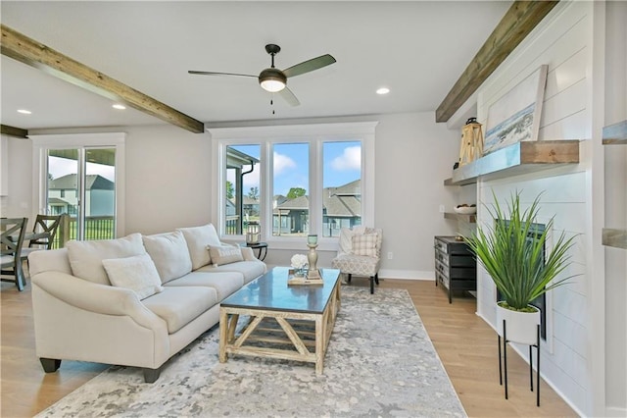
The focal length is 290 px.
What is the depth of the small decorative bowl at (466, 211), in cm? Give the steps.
Opposite edges: (453, 210), (476, 210)
True size ≈ 29.3 cm
Apparent size = 476 − 453 = 23 px
Depth = focal length × true size ÷ apparent size = 290 × 29.3 ÷ 23 = 369.4 cm
